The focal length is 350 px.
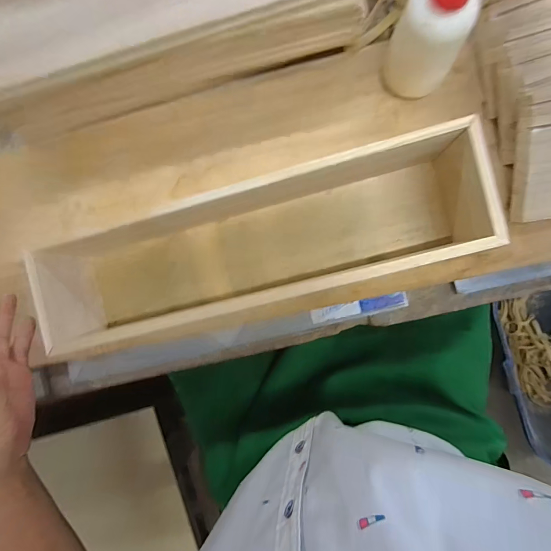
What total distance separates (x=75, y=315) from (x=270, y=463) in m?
0.23

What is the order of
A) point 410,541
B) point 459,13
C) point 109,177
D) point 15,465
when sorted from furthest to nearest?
point 109,177, point 15,465, point 459,13, point 410,541

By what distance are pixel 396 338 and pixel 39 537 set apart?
42.7cm

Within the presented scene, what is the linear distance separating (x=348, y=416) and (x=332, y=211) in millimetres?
236

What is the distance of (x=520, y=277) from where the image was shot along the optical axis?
36.4 centimetres

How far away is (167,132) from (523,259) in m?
0.40

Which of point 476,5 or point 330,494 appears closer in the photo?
point 330,494

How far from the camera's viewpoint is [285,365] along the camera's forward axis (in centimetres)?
47.1

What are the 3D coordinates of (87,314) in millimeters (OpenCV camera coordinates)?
(-192, 40, 359)

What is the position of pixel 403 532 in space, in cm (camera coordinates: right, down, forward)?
(7.2, 14.5, 19.7)

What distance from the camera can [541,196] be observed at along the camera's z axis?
333 millimetres

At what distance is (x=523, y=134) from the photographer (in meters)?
0.31

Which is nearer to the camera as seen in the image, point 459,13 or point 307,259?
point 459,13

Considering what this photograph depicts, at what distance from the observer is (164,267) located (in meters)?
0.38

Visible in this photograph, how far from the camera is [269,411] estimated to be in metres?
0.45

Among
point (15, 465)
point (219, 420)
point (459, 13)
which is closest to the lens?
point (459, 13)

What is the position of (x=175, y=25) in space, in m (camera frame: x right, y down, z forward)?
(-0.092, -0.230, 0.321)

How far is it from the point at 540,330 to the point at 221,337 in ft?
3.17

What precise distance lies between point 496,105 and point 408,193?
0.11 m

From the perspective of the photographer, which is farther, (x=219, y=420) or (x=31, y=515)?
(x=219, y=420)

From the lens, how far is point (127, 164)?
1.284ft

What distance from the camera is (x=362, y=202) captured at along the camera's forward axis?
0.36 metres

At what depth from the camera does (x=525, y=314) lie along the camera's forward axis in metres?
0.98
